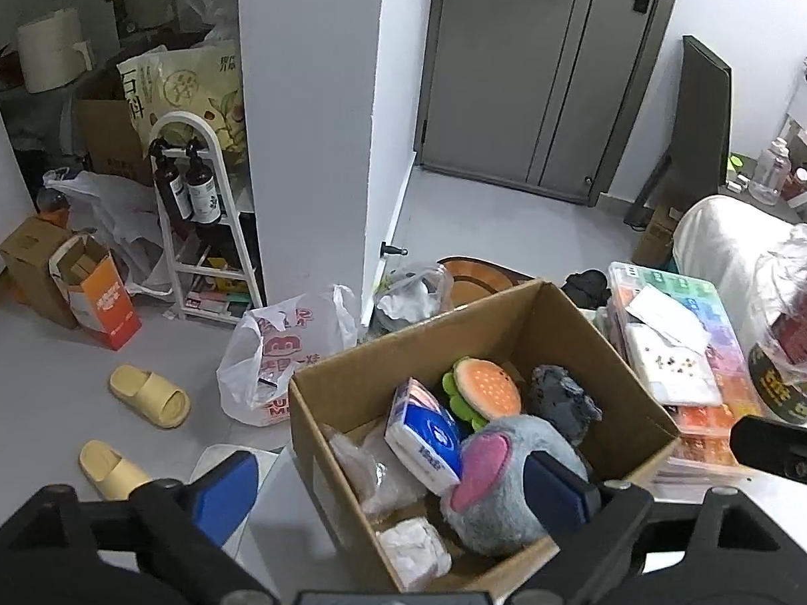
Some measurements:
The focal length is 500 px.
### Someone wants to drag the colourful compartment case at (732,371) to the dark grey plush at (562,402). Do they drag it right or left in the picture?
Left

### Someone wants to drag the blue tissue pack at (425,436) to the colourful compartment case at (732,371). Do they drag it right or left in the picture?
Right

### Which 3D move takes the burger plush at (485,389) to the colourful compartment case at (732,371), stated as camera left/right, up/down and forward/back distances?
23.9 centimetres to the right, 0.7 centimetres up and 2.2 centimetres forward

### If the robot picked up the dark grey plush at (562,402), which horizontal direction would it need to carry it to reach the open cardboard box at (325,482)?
Left

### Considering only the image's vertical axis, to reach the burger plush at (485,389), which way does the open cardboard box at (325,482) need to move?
Up

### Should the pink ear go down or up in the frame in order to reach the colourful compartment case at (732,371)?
Up

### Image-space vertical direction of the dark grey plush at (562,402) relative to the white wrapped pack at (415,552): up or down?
Up

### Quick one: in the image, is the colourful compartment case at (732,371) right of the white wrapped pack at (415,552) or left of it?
Right

